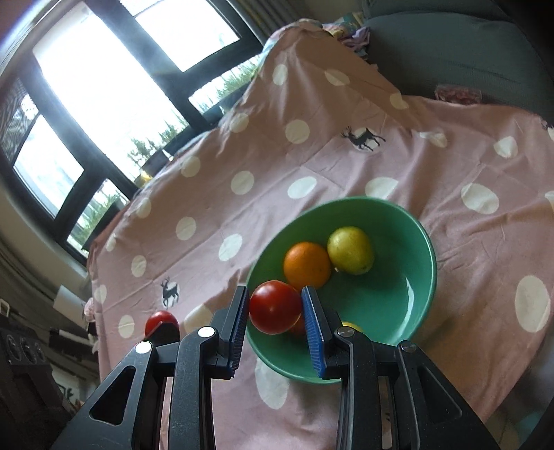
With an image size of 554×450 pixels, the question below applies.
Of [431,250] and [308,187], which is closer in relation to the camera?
[431,250]

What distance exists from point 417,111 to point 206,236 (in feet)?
2.061

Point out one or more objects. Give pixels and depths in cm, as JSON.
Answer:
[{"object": "green bowl", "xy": [420, 239], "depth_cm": 16.3}, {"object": "yellow-green fruit", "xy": [350, 250], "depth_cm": 23.2}]

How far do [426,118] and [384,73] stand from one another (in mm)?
215

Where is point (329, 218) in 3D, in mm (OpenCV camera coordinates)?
(68, -22, 260)

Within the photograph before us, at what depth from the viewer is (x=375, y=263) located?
0.789 ft

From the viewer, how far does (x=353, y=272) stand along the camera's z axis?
0.237 m

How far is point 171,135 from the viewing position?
109.0cm

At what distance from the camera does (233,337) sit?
7.9 cm

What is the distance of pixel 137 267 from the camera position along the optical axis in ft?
1.786

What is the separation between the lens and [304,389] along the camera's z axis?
17.2 cm

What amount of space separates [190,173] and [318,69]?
18.15 inches

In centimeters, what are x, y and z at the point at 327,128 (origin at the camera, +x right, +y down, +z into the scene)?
(12.9, -26.9, 47.5)

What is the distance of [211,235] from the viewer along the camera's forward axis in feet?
1.697

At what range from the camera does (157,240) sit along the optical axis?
22.08 inches

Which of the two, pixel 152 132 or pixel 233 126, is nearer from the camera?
pixel 233 126

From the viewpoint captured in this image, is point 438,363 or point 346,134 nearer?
point 438,363

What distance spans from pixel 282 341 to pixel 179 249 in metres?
0.417
